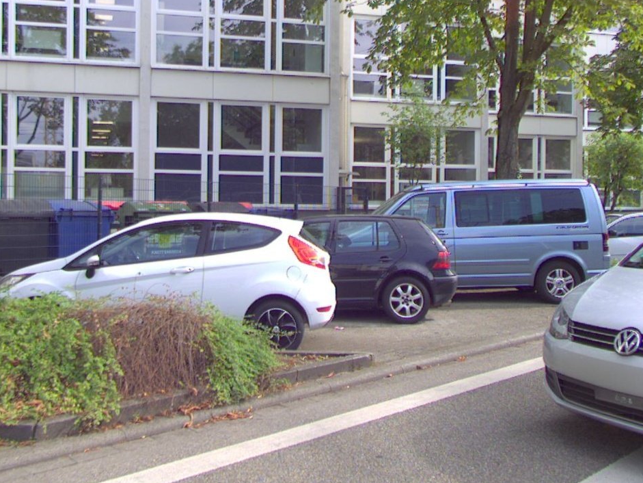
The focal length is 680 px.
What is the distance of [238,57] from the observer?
68.0ft

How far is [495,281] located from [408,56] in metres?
7.65

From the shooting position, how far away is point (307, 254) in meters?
7.07

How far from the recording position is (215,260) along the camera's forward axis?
22.9ft

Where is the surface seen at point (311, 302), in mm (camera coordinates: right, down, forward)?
(-115, 595, 7016)

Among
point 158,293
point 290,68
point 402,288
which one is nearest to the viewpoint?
point 158,293

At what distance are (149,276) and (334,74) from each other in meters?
13.7

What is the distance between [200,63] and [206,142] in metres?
4.81

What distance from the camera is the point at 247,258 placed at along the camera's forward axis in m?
7.00

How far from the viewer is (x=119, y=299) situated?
6.89 meters

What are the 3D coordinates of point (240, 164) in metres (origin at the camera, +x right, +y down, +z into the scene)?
(-2.29, -2.07, 18.86)

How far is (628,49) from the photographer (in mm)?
22561

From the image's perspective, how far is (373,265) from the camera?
9.19m

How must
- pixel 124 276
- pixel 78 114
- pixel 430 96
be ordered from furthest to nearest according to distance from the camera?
pixel 430 96 → pixel 78 114 → pixel 124 276

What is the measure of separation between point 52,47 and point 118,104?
2.84 meters

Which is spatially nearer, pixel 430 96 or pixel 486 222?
pixel 486 222

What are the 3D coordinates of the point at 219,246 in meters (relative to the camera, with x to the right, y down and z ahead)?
(-1.27, 0.07, 8.32)

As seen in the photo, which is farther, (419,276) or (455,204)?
(455,204)

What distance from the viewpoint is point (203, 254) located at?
699 centimetres

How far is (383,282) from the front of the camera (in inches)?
374

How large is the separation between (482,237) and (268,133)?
13.4 m

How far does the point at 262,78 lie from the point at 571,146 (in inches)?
638

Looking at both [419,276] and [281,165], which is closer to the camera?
[419,276]
